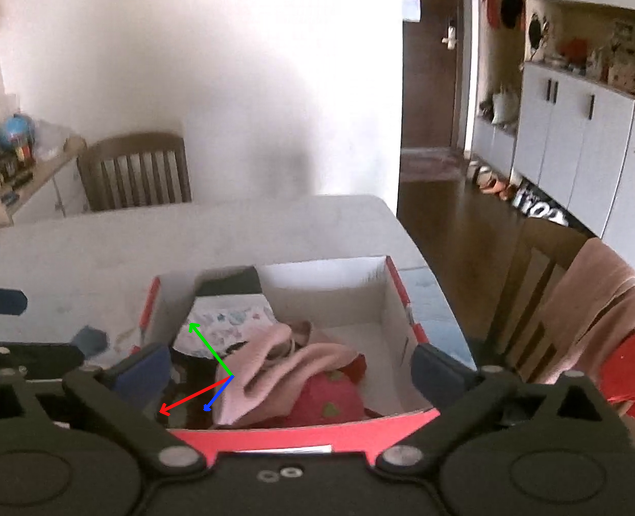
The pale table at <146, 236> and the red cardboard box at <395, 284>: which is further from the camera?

That would be the pale table.

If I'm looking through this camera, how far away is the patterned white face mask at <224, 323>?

0.38 meters.

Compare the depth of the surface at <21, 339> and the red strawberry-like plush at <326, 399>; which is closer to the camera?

It looks like the red strawberry-like plush at <326, 399> is nearer.

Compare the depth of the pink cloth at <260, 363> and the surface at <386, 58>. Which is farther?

It's the surface at <386, 58>.

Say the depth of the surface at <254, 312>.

That's 0.39 meters.

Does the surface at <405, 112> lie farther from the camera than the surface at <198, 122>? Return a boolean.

true

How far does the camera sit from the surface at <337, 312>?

Roughly 0.47 meters.

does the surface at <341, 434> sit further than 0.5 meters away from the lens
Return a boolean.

false

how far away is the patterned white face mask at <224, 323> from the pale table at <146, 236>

~0.41 meters

